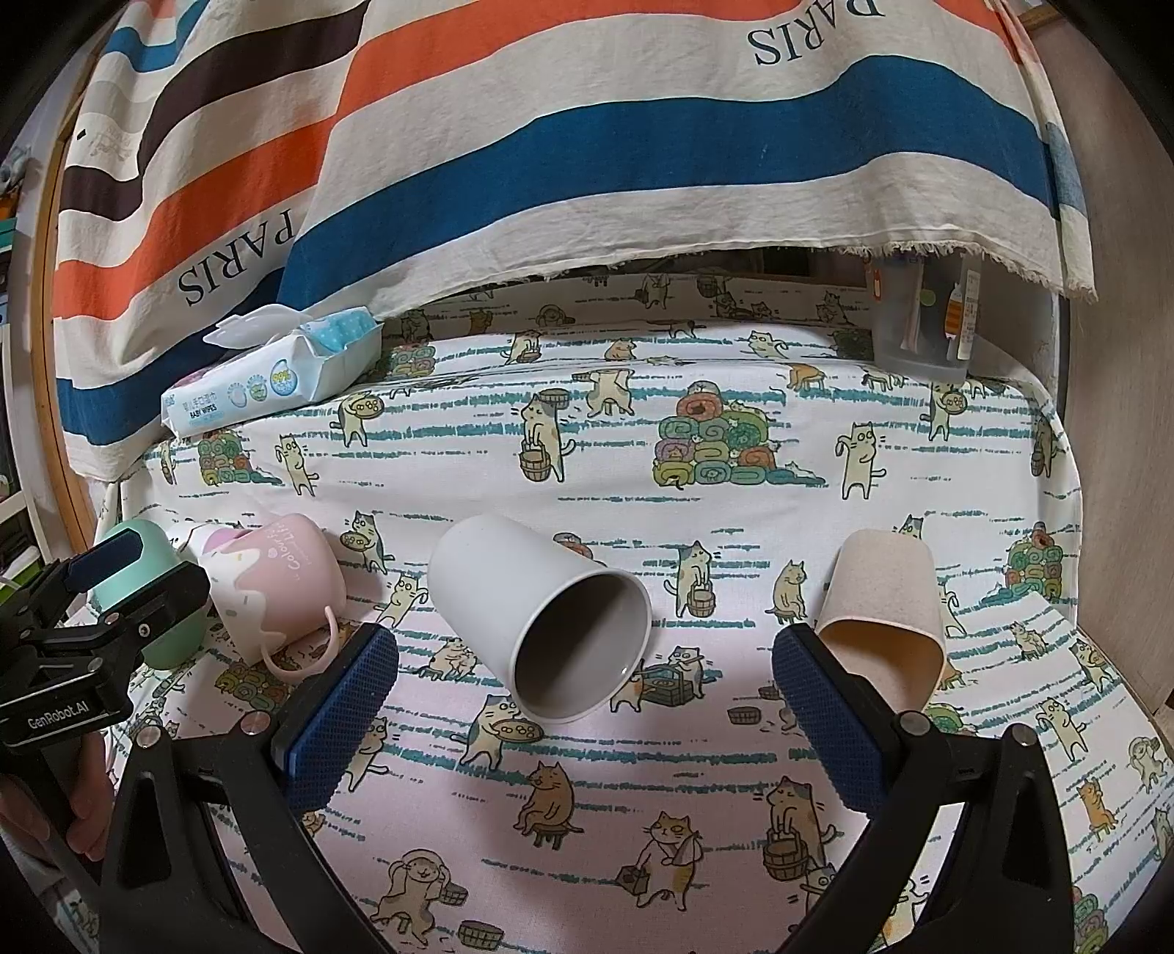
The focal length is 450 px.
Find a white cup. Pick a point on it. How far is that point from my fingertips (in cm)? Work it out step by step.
Where the fingertips would meet: at (590, 619), depth ≈ 12.9 cm
White cup: at (572, 621), depth ≈ 25.6 cm
Forward = object depth − fingertip depth = 25.6 − 12.9 = 12.7 cm
Right of the fingertips ≈ -1.0 cm
Down from the fingertips ≈ 3.7 cm
Distance = √(forward² + right² + down²) = √(12.7² + (-1.0)² + 3.7²) = 13.3 cm
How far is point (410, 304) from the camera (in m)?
0.328
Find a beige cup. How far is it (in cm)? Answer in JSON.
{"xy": [866, 604], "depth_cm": 17.0}
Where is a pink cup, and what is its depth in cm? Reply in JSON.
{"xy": [275, 581], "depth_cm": 23.0}
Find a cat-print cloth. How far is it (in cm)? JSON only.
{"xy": [703, 435], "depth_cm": 25.4}
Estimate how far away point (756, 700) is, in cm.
20.7
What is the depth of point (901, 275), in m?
0.205
